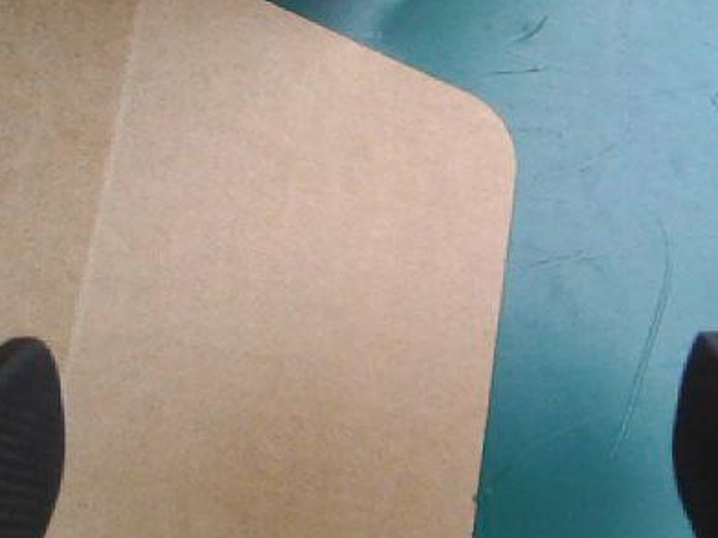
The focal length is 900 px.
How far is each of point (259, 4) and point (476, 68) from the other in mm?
58

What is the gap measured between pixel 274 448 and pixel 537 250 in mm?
76

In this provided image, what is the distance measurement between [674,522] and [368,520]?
6.7 centimetres

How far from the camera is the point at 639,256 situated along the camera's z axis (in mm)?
213

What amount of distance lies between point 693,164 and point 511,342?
0.197 ft

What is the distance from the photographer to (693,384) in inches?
4.68

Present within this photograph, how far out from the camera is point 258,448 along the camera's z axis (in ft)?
0.708

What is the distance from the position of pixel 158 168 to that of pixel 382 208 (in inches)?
2.24

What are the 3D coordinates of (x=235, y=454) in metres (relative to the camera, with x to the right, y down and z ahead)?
(-0.028, 0.042, 0.216)

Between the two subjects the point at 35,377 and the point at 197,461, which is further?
the point at 197,461

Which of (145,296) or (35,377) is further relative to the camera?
(145,296)

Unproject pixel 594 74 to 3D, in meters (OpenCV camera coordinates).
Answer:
(0.057, -0.047, 0.218)

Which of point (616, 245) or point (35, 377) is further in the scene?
point (616, 245)

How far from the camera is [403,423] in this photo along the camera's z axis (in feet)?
0.702

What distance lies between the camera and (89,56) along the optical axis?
22.8cm

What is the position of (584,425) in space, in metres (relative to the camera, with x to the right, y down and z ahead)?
(0.051, 0.035, 0.211)

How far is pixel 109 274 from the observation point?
8.75 inches

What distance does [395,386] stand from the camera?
215 mm

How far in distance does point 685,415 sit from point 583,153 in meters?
0.106

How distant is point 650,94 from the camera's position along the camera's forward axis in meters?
0.216

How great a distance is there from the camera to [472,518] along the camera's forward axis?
0.692 ft
